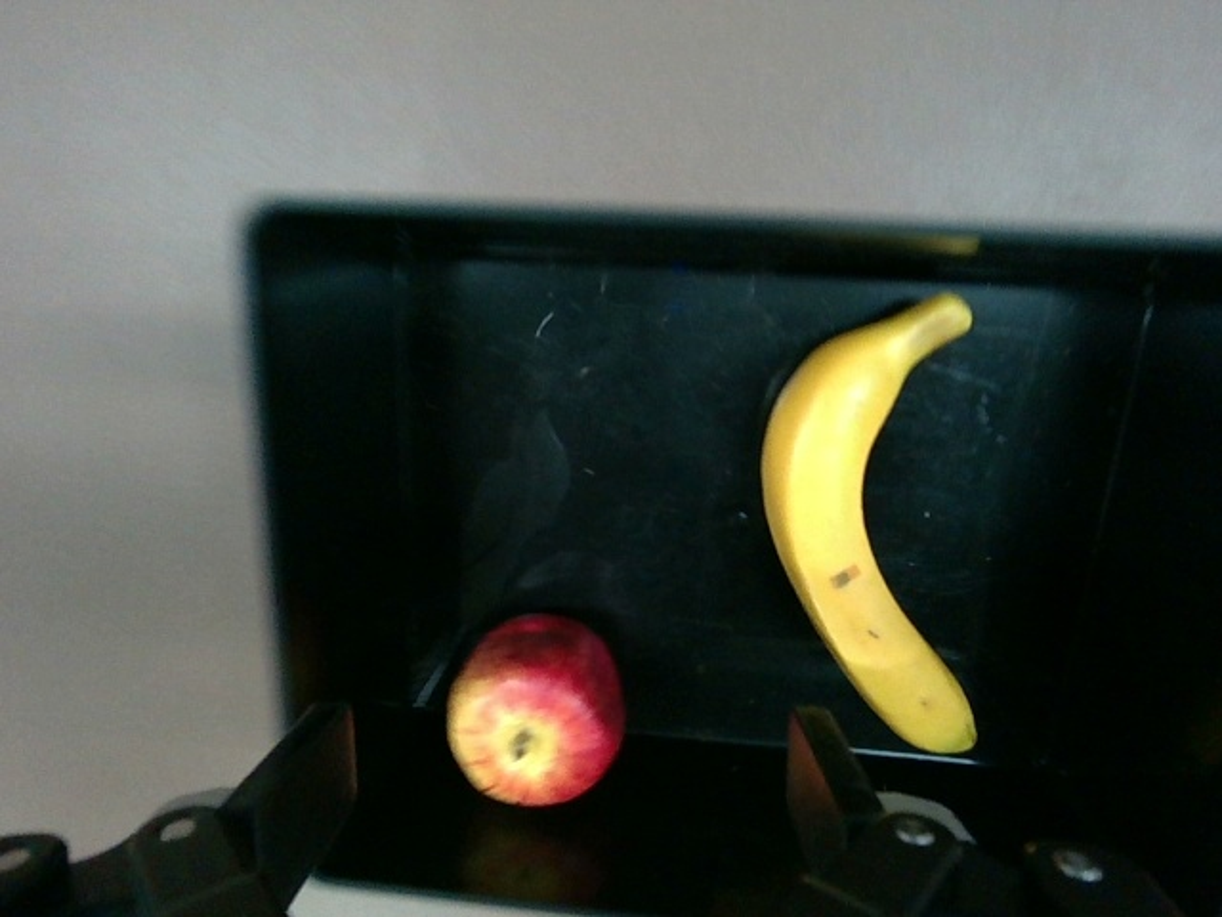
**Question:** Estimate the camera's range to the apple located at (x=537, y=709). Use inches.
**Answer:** ~11.0in

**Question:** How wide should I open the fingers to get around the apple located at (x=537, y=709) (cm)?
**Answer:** ~7.1cm

